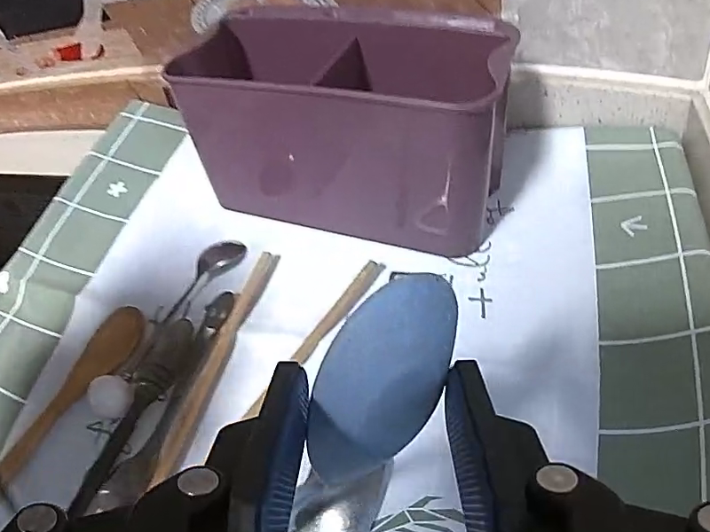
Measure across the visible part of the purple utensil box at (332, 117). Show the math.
Physical size: about 13.3 cm
Endpoints: (318, 227), (347, 8)
Size in the image = sqrt((347 - 318)^2 + (227 - 8)^2) = 221 px
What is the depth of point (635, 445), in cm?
21.0
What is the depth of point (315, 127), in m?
0.27
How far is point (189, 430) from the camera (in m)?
0.24
